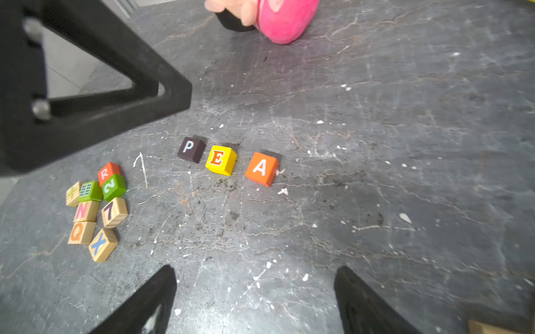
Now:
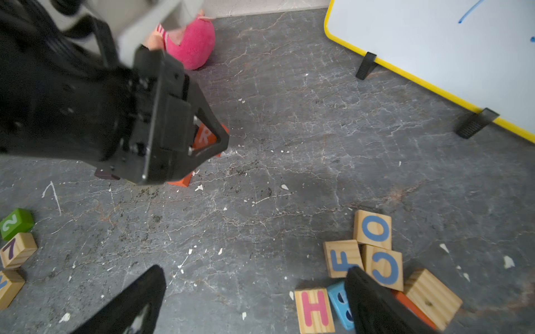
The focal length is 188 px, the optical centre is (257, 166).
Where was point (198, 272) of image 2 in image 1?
[277, 292]
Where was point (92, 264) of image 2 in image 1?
[171, 245]
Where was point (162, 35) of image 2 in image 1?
[258, 1]
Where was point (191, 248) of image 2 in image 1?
[270, 261]
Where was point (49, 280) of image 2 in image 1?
[136, 248]
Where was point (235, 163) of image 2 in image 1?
[331, 170]
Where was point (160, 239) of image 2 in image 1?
[236, 240]
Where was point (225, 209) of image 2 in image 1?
[314, 226]
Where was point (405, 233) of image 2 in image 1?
out of view
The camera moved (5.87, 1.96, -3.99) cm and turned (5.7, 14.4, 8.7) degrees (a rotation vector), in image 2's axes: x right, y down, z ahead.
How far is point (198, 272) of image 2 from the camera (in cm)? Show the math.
Same point in image 1: (277, 292)
Lens distortion: small, but non-square pixels can throw off triangulation
Estimated depth ~ 20.8 cm
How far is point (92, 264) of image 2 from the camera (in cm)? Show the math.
Same point in image 1: (171, 245)
Lens distortion: small, but non-square pixels can throw off triangulation
Estimated depth ~ 23.2 cm
